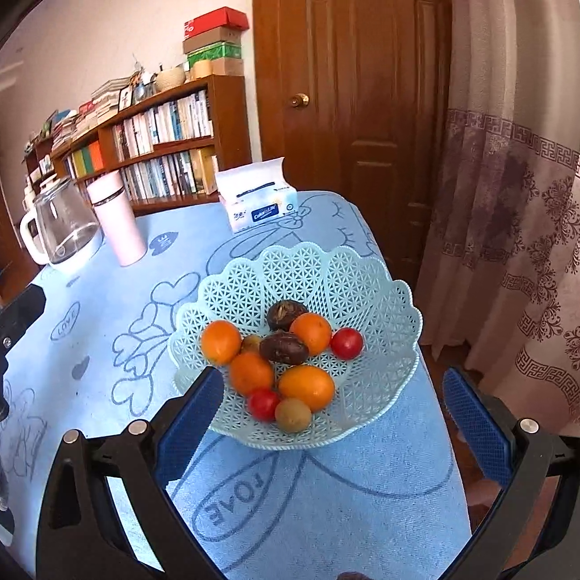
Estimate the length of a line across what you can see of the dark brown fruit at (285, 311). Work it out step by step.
Actual span ≈ 3.7 cm
Edges: (270, 327), (296, 301)
Span in the image = √((296 - 270)² + (327 - 301)²) = 37 px
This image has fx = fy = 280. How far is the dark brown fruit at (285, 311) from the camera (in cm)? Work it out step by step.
Distance = focal length × actual span / span in the image = 280 × 3.7 / 37 = 28.0 cm
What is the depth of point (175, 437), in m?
0.065
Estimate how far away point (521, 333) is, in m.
0.559
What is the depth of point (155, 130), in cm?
92.1
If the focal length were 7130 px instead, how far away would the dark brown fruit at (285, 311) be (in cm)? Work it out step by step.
Distance = focal length × actual span / span in the image = 7130 × 3.7 / 37 = 713.0 cm
